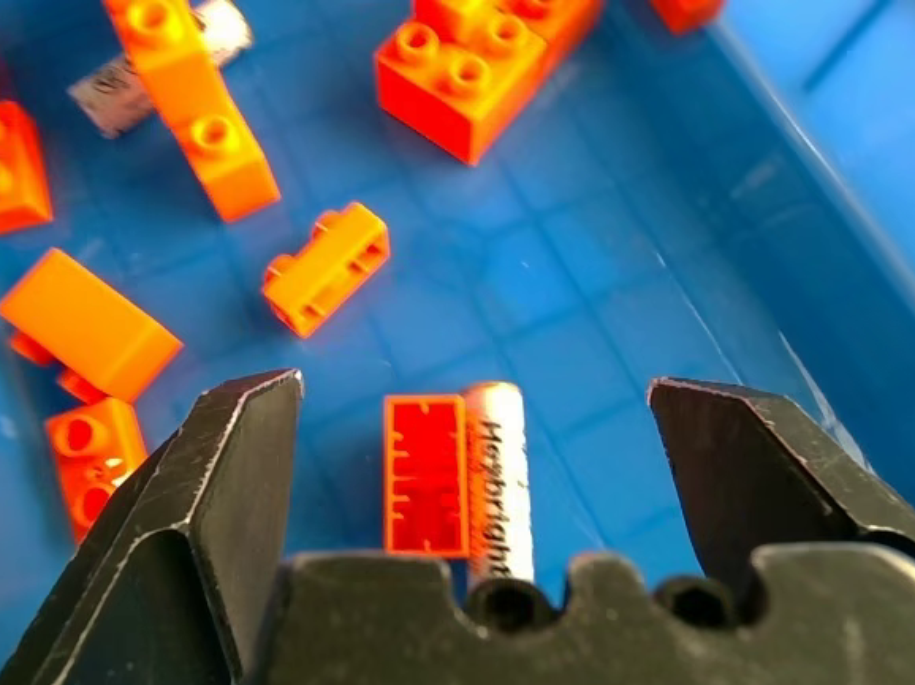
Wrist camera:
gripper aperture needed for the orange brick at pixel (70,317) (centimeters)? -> Around 1.9 centimeters.
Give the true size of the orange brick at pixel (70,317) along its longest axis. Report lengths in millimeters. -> Around 35 millimeters.
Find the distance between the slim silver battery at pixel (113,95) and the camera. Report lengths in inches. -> Around 6.1 inches.
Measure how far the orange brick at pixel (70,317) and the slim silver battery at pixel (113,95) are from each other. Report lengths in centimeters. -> Around 6.2 centimeters.
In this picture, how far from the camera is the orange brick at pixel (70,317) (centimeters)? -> Around 13.3 centimeters.
